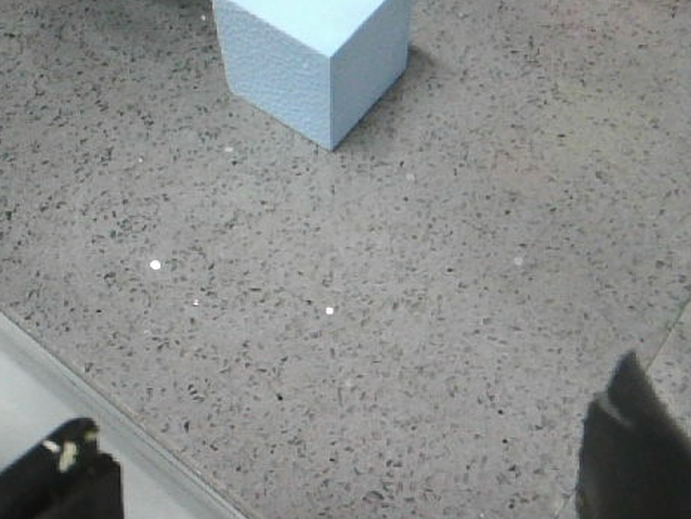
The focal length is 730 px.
A string stretched from pixel 583,335 to pixel 474,359 would measure 0.044 meters.
A straight line from pixel 85,494 to pixel 641,134 would be 0.297 meters long.
Seen from the camera, pixel 641,134 lies at a depth of 0.331 meters.
From the viewpoint of this photo, pixel 378,31 is 0.296 meters away.
